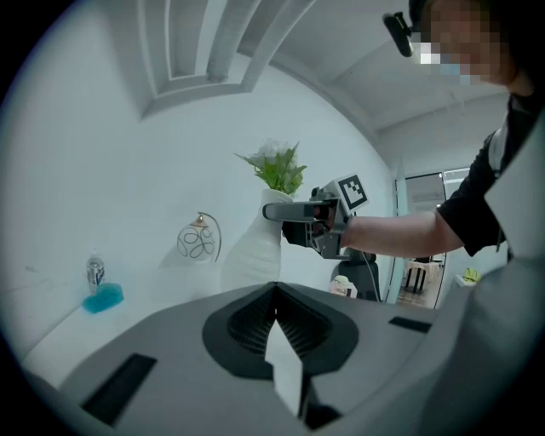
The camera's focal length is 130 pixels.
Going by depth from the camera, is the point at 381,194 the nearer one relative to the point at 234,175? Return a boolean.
false

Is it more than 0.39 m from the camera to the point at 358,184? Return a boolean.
false

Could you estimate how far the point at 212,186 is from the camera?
0.547 m

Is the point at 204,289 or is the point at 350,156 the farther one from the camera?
the point at 350,156

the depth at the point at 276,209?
0.195 m

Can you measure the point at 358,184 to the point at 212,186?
0.556 m

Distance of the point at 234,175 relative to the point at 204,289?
0.547 m

